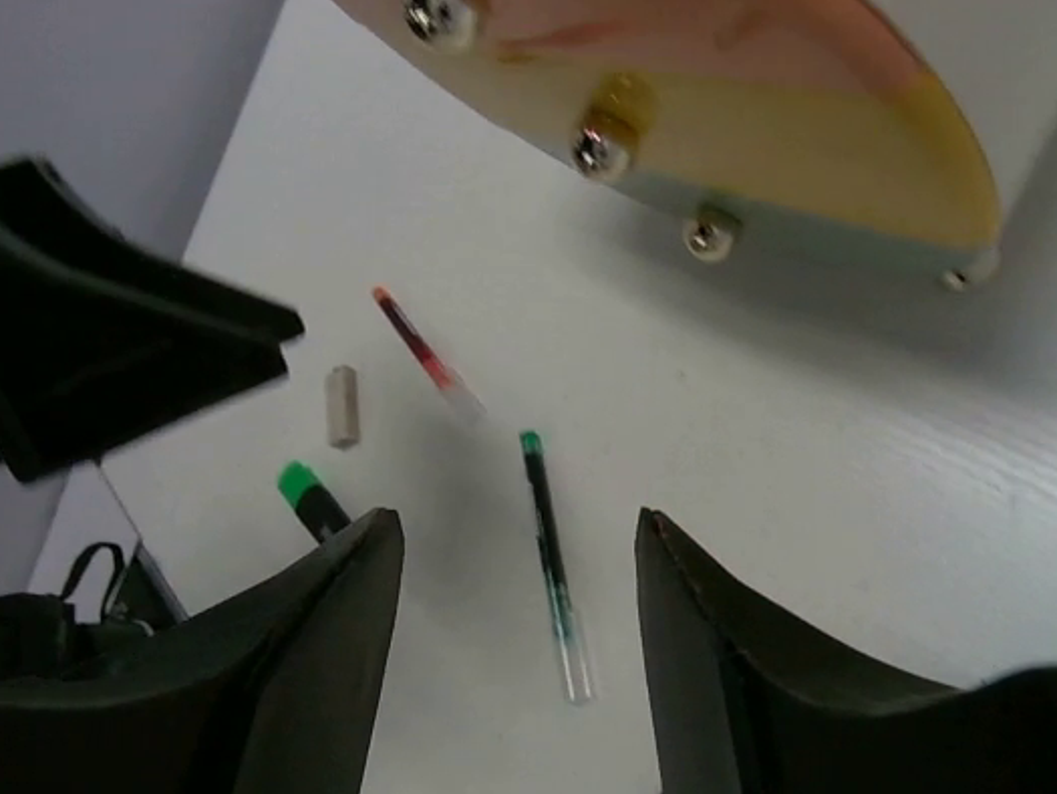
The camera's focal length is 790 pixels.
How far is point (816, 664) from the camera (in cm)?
7.8
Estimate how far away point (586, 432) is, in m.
0.41
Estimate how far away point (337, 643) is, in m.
0.10
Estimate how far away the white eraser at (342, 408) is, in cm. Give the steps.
Physical size ≈ 5.6 cm
Edges: (340, 367), (344, 448)
Apparent size = √((344 − 340)² + (448 − 367)²) = 81 px
Distance from the camera = focal length × physical size / apparent size = 790 × 5.6 / 81 = 54.6 cm
